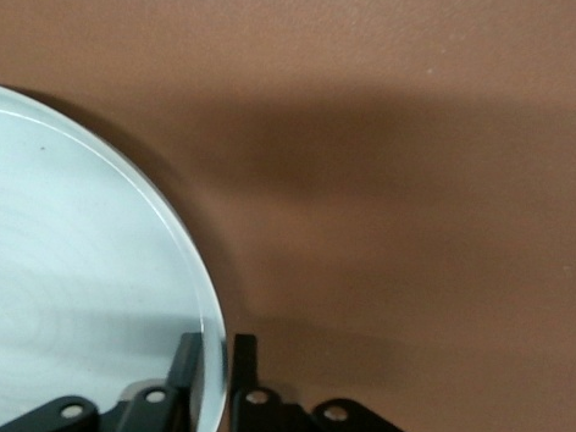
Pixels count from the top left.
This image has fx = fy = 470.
Does the pale blue plate near (5, 289) appear on the left or right relative to the tool tip?

Left!

Let me know the depth of the pale blue plate near (5, 289).

The depth is 0.180 metres.

